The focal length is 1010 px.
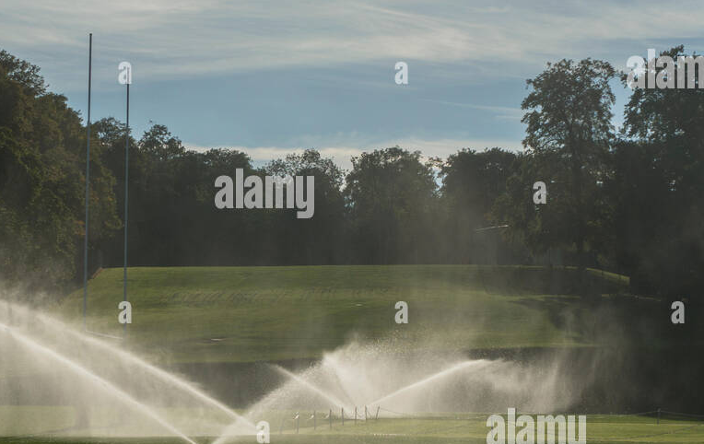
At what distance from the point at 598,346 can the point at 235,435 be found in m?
43.2

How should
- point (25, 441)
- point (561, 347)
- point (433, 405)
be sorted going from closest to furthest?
1. point (25, 441)
2. point (433, 405)
3. point (561, 347)

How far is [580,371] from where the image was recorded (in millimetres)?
65357

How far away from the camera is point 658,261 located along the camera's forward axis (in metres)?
76.1

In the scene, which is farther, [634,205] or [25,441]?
[634,205]

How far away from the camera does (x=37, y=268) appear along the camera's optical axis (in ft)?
192

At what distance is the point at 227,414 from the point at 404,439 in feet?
46.2

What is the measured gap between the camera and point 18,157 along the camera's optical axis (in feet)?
186

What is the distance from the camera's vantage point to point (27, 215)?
5735cm

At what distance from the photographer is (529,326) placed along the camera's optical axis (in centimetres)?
7803

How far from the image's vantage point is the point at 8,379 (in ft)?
177

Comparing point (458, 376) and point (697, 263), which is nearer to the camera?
point (458, 376)

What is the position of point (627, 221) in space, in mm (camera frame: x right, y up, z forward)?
(20596, 16, 78152)

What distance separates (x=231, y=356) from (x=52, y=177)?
16.8 m

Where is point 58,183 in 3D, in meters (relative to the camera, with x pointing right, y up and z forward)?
(-19.92, 2.61, 67.32)

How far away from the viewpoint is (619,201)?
7845 cm

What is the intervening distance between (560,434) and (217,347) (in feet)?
121

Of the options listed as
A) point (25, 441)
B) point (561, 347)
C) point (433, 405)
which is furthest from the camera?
point (561, 347)

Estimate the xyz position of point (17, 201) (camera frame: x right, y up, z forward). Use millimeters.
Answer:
(-19200, 1200, 56635)

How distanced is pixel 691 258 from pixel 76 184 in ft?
146

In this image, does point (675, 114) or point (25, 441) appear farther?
point (675, 114)

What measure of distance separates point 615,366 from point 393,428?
33.5 meters

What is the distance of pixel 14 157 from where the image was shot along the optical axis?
56.4 metres
